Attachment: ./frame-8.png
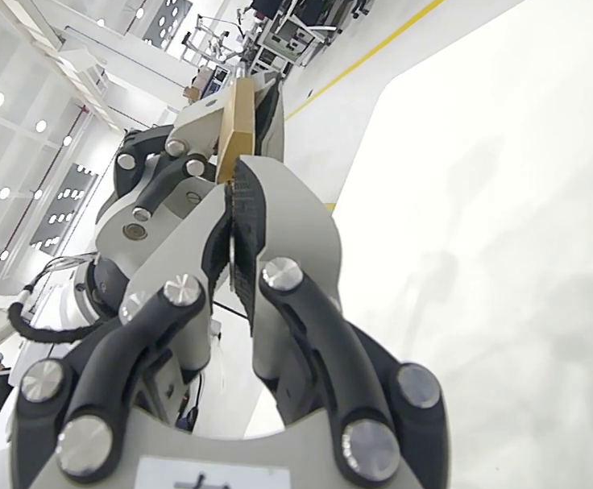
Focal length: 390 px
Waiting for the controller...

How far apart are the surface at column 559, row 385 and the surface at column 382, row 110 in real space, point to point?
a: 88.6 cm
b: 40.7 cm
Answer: b
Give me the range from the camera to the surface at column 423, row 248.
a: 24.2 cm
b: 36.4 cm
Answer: b
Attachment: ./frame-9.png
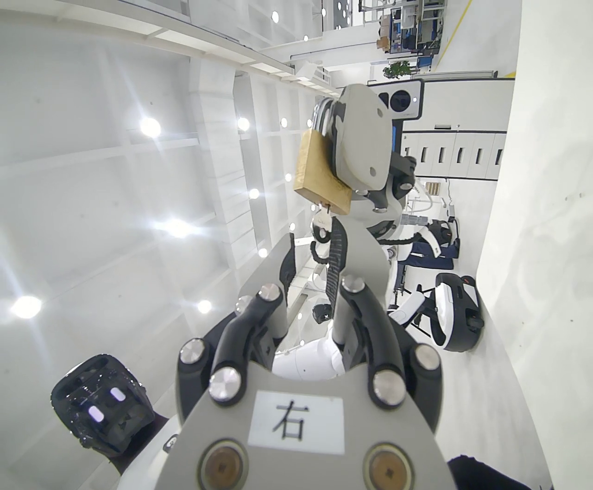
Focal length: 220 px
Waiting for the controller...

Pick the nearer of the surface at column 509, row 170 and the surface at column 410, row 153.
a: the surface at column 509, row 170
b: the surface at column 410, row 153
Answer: a
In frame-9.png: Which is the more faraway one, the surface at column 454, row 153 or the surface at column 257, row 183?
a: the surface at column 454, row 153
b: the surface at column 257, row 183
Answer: b
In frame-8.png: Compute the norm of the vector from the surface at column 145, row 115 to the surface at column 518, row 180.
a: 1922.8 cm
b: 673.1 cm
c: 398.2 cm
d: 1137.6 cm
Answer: b
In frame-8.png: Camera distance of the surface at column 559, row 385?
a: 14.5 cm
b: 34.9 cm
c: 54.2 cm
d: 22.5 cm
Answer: d
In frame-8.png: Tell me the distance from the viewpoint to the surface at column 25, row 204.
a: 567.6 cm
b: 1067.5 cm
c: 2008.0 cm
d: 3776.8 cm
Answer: a
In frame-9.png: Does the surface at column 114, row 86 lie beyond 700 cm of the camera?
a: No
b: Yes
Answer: a
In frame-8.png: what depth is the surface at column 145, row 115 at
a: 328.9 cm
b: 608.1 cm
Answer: b
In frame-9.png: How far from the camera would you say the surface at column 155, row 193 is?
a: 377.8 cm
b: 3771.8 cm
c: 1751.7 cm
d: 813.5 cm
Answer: a
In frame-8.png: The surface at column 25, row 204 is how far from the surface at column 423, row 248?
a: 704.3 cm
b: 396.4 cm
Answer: a
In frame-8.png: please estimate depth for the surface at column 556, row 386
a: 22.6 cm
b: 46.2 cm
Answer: a
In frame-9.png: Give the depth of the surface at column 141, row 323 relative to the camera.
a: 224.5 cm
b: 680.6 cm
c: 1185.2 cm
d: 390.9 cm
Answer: d
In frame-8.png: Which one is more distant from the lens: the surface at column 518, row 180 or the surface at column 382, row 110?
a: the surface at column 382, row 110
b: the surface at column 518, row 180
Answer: a
